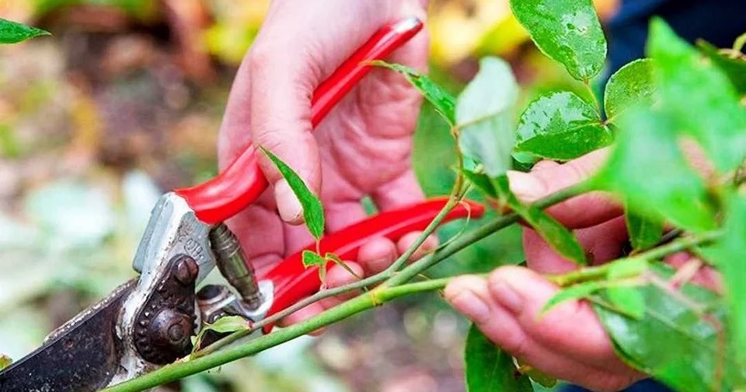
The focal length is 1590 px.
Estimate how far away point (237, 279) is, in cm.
65.6
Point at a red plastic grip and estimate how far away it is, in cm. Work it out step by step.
Location: (323, 99)
Edges: (197, 216), (414, 18)
Apparent size = sqrt((414 - 197)^2 + (216 - 18)^2) = 294 px
Real size: about 12.2 cm
Distance from the camera = focal length * real size / apparent size = 1590 * 12.2 / 294 = 66.0 cm
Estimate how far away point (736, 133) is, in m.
0.386
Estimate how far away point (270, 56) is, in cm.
68.3
